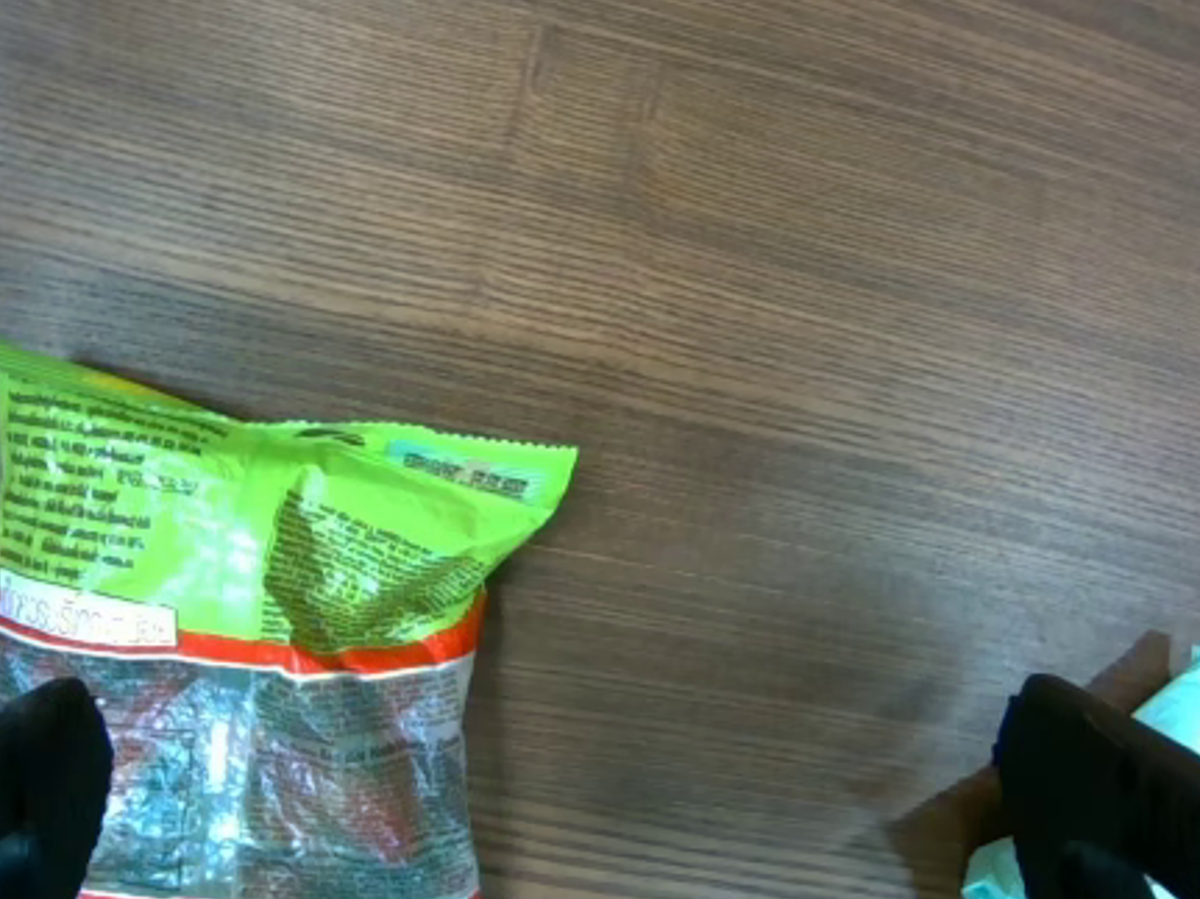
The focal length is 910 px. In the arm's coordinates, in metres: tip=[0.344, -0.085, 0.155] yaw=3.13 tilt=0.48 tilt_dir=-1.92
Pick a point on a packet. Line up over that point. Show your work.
Packet: at (243, 563)
Going straight down, the gripper lands at: (460, 536)
Gap right in the picture ≈ -0.051 m
Gap up in the picture ≈ -0.005 m
Picture right, in the arm's axes = (cos(yaw), sin(yaw)) = (cos(3.13), sin(3.13)) = (-1.000, 0.012)
Picture up, in the arm's axes = (-sin(yaw), cos(yaw)) = (-0.012, -1.000)
Move = gap right × picture right + gap up × picture up = -0.051 × (-1.000, 0.012) + (-0.005) × (-0.012, -1.000) = (0.051, 0.004) m
New position = tip + move = (0.344, -0.085) + (0.051, 0.004) = (0.395, -0.081) m
Length of the move = √(0.051² + 0.004²) = 0.051 m
Lined up before the move (within 0.02 m)? 0.051 ≥ 0.02, so no
